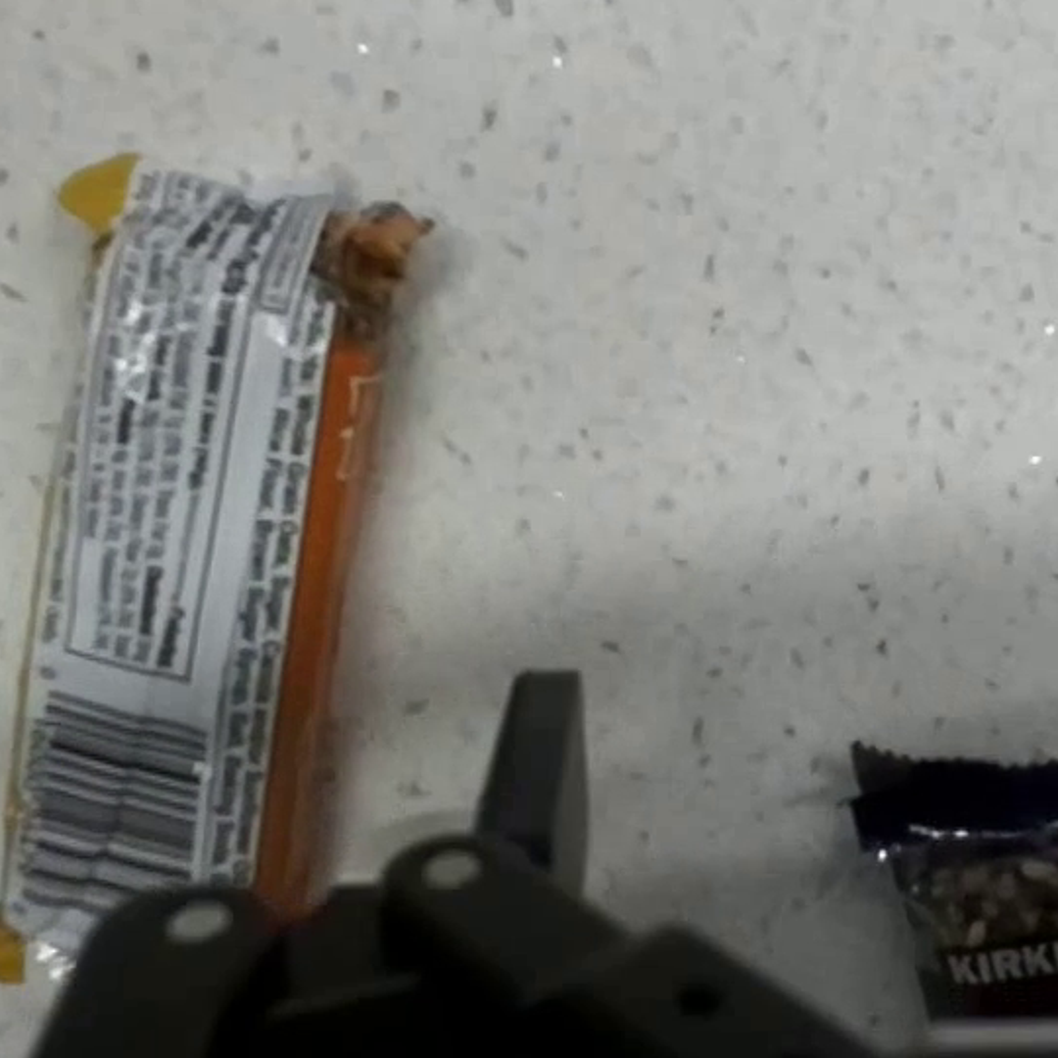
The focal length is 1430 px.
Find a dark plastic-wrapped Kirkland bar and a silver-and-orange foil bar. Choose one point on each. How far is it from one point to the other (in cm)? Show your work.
Dark plastic-wrapped Kirkland bar: at (1035, 900), depth ≈ 20.4 cm
Silver-and-orange foil bar: at (189, 539), depth ≈ 18.5 cm
Difference across the image ≈ 12.5 cm
Depth difference = 20.4 − 18.5 = 1.9 cm
Distance = √(difference across the image² + depth difference²) = √(12.5² + 1.9²) = 12.6 cm
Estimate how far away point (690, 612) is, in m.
0.21
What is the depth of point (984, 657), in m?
0.21
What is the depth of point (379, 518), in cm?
21.1
